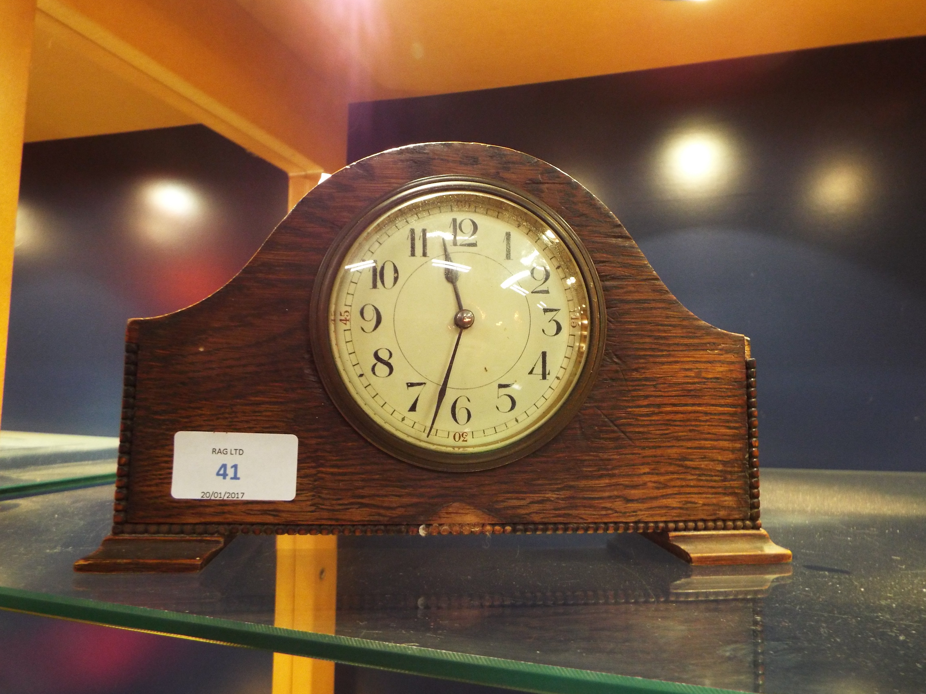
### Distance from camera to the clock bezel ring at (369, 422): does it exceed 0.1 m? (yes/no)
Yes.

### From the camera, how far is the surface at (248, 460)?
About 0.219 m.

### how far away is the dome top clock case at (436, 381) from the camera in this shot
About 0.228 m.

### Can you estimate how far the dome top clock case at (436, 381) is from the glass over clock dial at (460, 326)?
About 0.019 m.

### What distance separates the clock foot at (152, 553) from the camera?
About 0.211 m.

